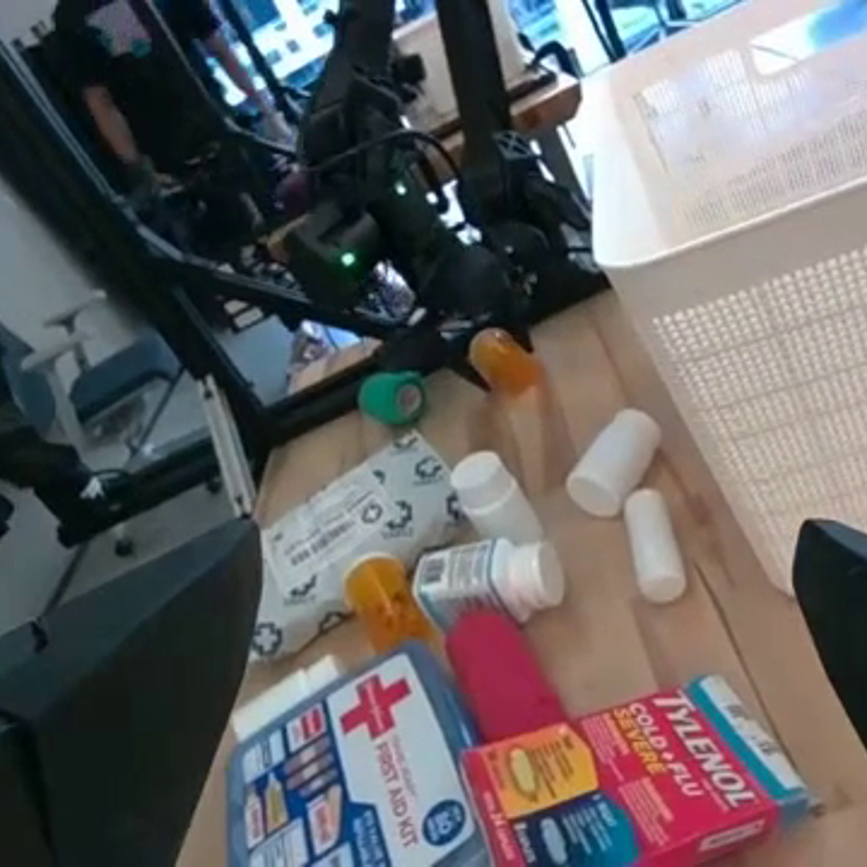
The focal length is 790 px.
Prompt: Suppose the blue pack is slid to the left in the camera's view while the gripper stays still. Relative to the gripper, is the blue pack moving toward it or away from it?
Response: away from it

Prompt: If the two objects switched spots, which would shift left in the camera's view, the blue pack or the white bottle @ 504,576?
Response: the white bottle

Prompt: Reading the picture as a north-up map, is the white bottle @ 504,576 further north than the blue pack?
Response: yes

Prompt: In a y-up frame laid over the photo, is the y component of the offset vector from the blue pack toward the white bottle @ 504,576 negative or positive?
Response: positive

